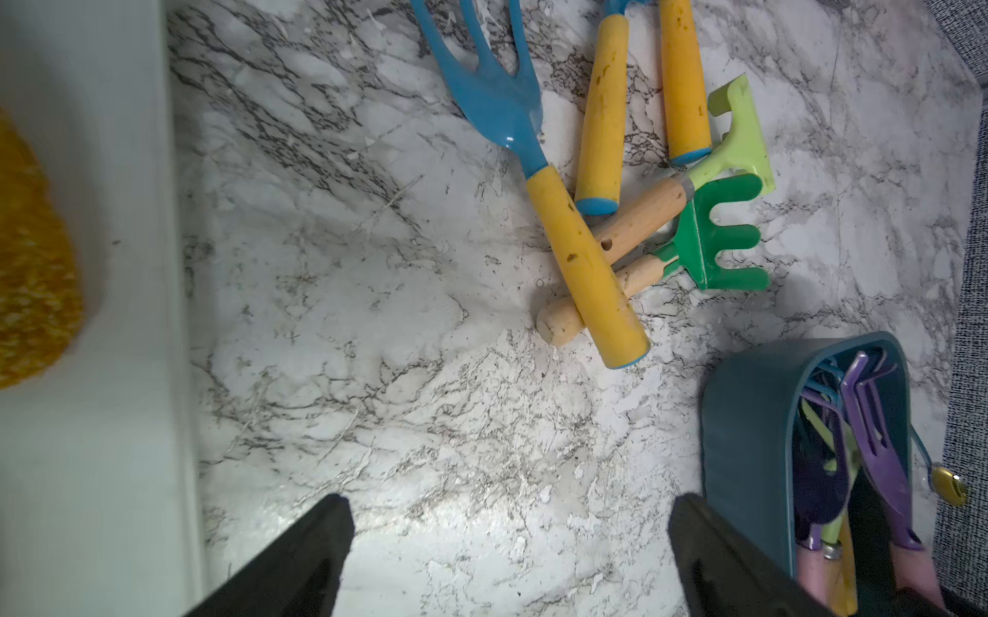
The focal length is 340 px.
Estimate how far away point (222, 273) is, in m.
0.14
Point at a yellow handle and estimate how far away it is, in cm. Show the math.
Location: (615, 328)
Edge pixels: (539, 172), (632, 362)
Size in pixels = √((632 - 539)² + (362 - 172)²) = 212 px
Actual size ≈ 9.8 cm
Distance = focal length · actual size / size in pixels = 340 · 9.8 / 212 = 15.7 cm
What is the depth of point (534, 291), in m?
0.20
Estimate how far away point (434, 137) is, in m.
0.17
